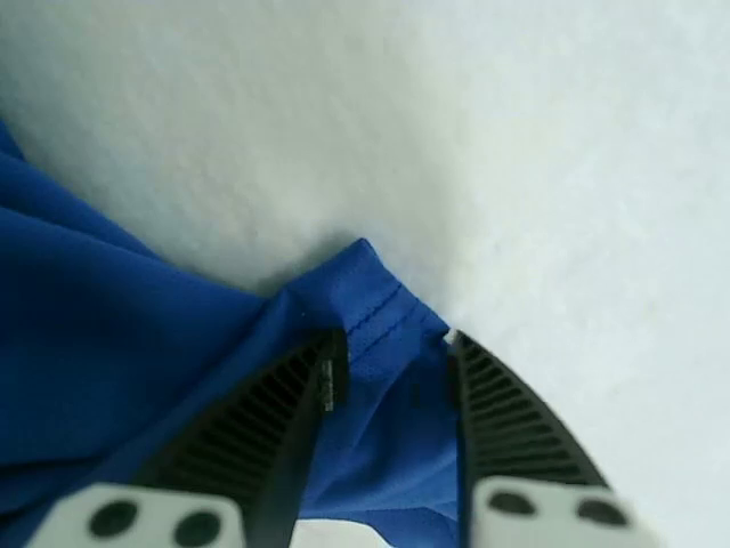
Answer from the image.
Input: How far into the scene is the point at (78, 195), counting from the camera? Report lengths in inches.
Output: 4.7
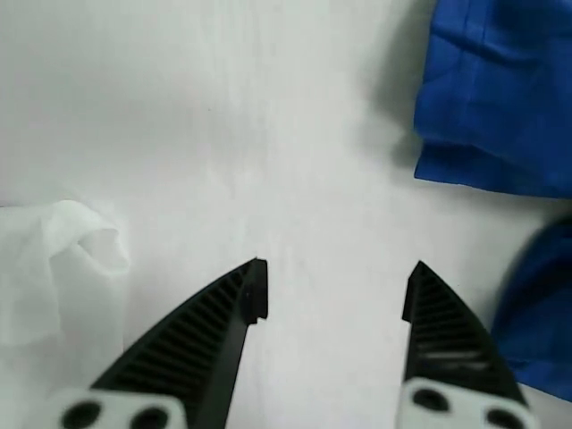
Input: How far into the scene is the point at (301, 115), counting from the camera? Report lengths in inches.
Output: 7.4
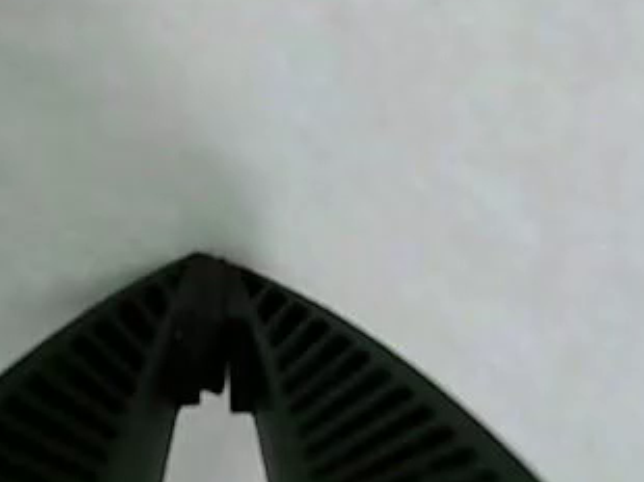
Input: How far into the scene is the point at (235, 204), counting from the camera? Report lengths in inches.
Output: 5.5
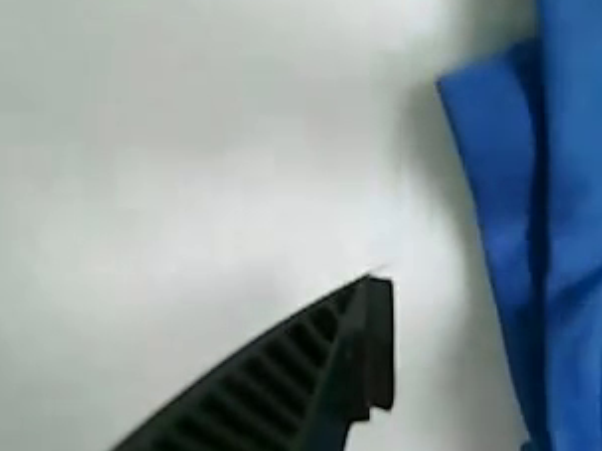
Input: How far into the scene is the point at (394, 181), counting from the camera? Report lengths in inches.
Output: 5.9
